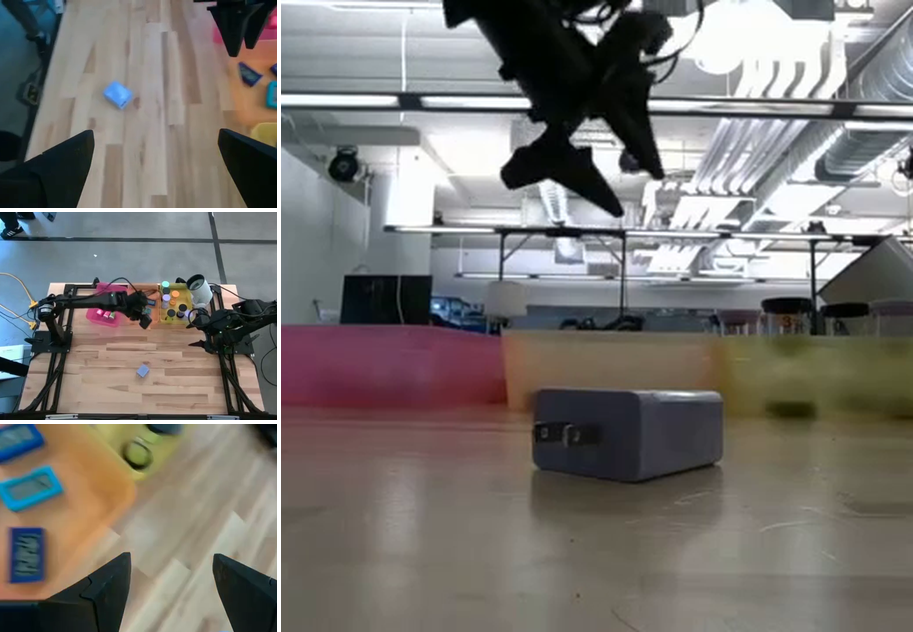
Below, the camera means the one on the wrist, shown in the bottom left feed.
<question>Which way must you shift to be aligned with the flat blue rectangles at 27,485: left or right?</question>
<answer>Left.</answer>
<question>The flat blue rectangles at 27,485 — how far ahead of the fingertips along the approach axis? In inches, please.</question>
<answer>~5.2 inches.</answer>
